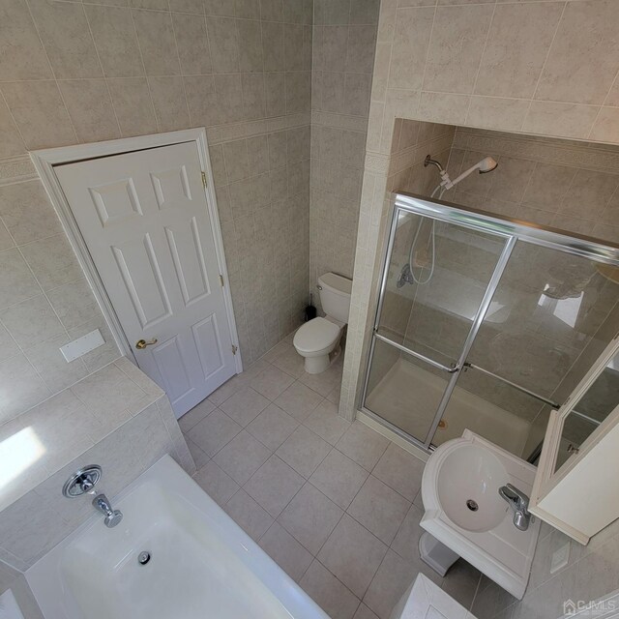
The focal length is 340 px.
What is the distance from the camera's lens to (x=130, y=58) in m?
1.46

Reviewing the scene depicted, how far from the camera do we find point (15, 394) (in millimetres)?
1607

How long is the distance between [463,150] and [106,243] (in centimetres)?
219

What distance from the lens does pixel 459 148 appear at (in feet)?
7.19

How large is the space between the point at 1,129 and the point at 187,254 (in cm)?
98

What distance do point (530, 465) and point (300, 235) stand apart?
222 centimetres

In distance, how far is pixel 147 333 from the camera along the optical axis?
2053 millimetres

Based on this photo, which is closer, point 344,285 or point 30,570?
point 30,570

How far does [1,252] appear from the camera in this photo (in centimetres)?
136

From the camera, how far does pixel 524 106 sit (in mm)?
1166

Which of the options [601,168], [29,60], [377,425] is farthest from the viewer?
[377,425]

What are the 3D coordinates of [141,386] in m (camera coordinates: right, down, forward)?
(-0.91, 0.41, 1.81)

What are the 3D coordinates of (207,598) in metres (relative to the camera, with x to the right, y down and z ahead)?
(-0.51, 1.44, 1.67)

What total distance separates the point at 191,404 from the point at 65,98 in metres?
2.05

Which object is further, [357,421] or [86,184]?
[357,421]

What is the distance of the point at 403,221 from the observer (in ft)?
5.81

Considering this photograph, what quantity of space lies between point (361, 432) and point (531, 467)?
1178 mm

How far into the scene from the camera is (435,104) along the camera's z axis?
1320 millimetres

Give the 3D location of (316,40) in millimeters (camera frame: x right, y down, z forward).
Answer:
(48, -1764, 2199)

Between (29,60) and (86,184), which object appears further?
(86,184)

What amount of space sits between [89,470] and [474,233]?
2178mm

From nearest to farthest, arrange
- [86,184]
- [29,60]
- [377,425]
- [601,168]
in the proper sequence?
1. [29,60]
2. [86,184]
3. [601,168]
4. [377,425]

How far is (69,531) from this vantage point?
1.66 metres
